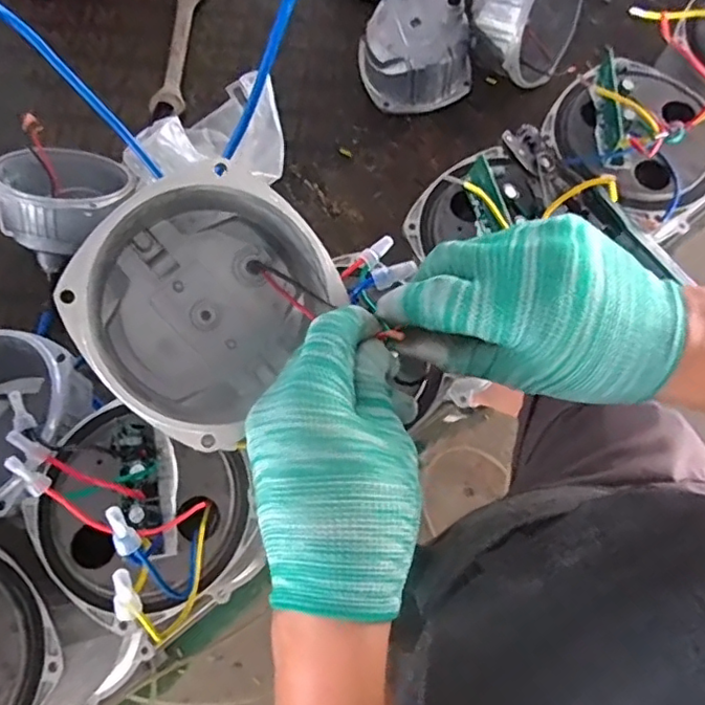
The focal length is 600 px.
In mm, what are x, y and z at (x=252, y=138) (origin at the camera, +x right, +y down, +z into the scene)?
(-94, -201, 567)

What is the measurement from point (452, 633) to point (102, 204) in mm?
486

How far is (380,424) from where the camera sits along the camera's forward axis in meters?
0.28

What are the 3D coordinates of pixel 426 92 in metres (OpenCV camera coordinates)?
(0.088, -0.309, 0.726)

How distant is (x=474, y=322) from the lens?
0.905 feet

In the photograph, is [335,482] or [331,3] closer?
[335,482]

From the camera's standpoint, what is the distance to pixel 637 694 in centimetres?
23.5

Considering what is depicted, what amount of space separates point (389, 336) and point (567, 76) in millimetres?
614

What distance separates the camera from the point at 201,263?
0.37 metres

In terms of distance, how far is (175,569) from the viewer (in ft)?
1.16

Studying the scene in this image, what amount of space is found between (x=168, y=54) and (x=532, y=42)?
1.480 feet

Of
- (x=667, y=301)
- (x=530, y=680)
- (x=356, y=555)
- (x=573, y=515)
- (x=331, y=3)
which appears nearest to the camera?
(x=356, y=555)

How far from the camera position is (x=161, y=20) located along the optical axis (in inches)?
30.73

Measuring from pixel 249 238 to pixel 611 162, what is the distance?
0.28 m

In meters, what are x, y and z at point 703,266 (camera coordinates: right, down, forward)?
(0.981, -0.239, 1.712)

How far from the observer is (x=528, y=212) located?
42.2cm

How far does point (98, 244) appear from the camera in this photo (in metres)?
0.30

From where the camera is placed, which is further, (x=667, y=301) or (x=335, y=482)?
(x=667, y=301)

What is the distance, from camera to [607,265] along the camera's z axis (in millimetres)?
287

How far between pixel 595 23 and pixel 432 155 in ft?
1.06

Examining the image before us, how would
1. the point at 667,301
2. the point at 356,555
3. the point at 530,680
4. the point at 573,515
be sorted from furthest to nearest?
the point at 573,515 → the point at 667,301 → the point at 530,680 → the point at 356,555

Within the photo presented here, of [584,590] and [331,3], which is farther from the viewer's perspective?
[331,3]

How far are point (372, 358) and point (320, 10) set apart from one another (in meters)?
0.72
